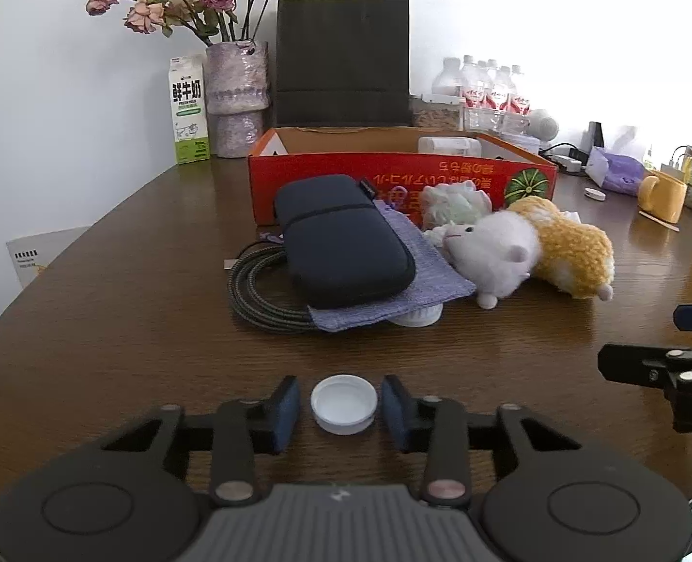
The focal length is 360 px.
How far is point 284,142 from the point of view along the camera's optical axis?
517 mm

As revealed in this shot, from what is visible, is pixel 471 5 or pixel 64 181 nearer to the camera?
pixel 471 5

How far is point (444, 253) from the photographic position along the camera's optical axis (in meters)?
0.25

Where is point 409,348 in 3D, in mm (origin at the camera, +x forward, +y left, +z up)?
(202, -36, -38)

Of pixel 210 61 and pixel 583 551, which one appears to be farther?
pixel 210 61

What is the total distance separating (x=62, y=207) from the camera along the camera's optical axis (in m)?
0.79

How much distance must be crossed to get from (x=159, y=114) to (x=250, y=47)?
302 millimetres

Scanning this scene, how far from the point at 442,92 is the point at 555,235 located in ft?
2.08

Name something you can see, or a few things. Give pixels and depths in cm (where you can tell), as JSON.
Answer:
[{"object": "dark case", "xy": [342, 245], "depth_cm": 21.4}, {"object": "coiled cable", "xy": [258, 296]}, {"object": "table", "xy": [101, 287], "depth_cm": 26.3}, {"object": "white bottle cap", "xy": [342, 403], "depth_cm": 15.5}, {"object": "purple pouch", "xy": [422, 287], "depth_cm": 21.5}, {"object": "red cardboard box", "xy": [393, 186], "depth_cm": 33.7}]

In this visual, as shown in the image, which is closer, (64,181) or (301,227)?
(301,227)

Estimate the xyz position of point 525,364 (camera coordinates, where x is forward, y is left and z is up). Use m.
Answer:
(0.187, -0.104, -0.047)

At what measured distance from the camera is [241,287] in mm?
240

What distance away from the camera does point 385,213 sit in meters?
0.29

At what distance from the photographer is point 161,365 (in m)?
0.19

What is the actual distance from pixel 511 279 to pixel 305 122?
56.6 cm

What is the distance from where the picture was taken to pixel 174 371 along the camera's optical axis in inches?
7.24

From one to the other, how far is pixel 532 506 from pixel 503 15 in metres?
0.94

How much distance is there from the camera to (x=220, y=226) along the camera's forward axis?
0.36 metres
